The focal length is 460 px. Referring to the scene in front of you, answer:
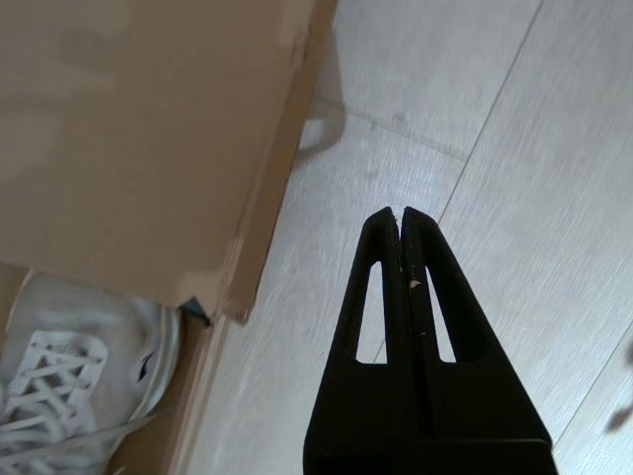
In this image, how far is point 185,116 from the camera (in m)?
0.23

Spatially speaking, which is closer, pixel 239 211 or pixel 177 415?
pixel 239 211

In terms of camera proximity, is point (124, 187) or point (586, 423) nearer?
point (124, 187)

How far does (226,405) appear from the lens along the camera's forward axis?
1.341 feet

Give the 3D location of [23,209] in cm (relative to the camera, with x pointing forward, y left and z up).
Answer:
(22.3, 13.4, 1.3)

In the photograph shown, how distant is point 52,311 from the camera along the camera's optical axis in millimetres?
308

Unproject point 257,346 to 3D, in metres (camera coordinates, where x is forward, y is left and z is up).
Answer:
(0.390, 0.048, -0.091)

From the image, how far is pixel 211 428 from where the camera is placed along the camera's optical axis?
41.7cm

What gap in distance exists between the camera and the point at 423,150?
31.7 centimetres

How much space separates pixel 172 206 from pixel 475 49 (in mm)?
215

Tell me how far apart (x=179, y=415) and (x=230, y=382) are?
5.3 cm

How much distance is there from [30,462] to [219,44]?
291 mm

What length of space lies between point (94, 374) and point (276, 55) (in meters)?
0.25

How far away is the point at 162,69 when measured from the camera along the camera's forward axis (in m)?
0.22

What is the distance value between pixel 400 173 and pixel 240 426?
26.5 centimetres

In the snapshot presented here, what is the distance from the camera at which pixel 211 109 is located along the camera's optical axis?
0.741 ft

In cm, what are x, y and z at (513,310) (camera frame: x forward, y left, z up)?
(35.8, -16.0, -5.9)

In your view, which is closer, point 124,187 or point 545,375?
point 124,187

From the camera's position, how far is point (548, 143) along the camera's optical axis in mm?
310

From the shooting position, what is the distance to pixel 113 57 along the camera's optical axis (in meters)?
0.22

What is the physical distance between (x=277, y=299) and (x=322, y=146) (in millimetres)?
129
